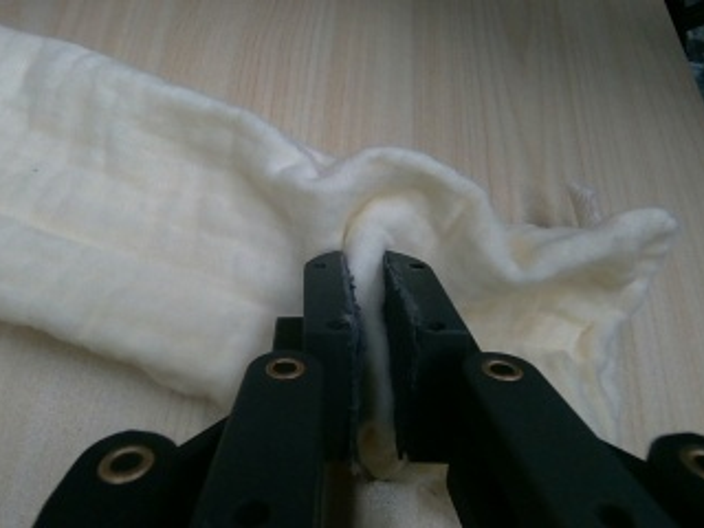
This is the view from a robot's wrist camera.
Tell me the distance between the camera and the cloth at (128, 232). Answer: 3.8 inches
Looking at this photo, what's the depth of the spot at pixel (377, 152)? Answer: 4.9 inches
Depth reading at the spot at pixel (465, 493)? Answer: 2.8 inches
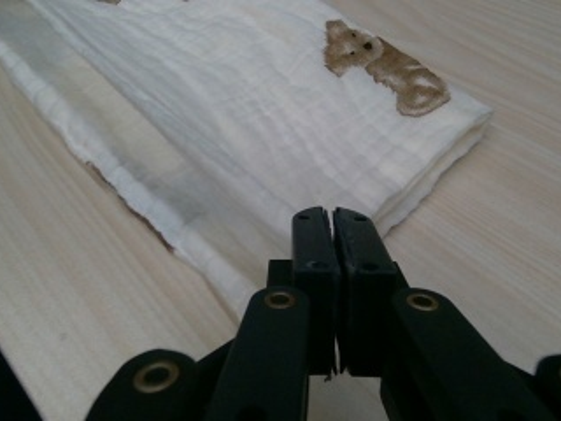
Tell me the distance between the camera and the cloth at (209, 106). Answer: 7.3 inches
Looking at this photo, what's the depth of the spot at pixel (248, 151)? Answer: 6.6 inches
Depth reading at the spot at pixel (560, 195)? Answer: 6.1 inches
